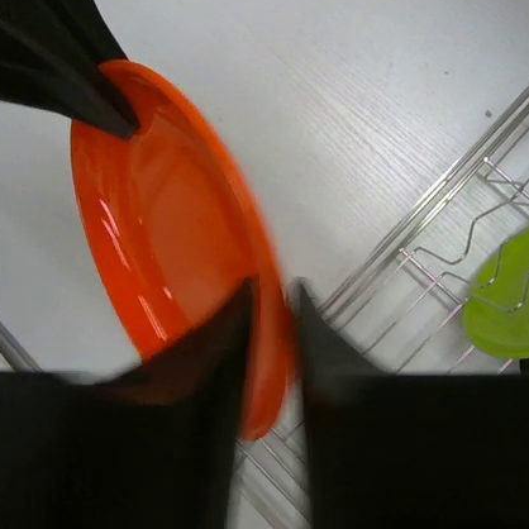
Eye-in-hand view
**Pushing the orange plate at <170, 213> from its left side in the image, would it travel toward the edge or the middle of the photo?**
The middle.

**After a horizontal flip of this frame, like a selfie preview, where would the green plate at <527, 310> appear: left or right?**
Left.

